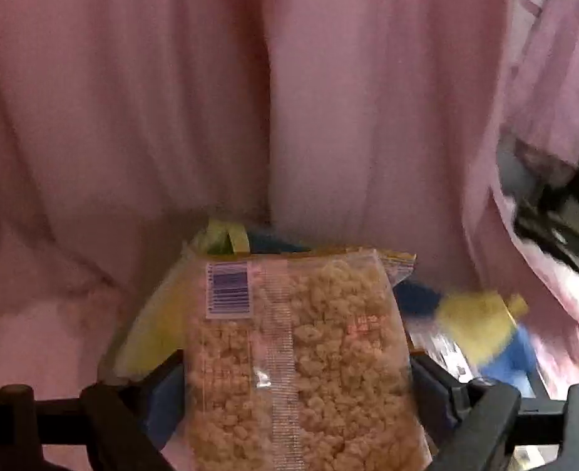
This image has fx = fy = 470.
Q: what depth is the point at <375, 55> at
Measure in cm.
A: 41.8 cm
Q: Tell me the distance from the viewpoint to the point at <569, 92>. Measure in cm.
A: 68.2 cm
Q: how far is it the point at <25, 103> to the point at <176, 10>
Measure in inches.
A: 6.2 in
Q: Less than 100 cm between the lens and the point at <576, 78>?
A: yes
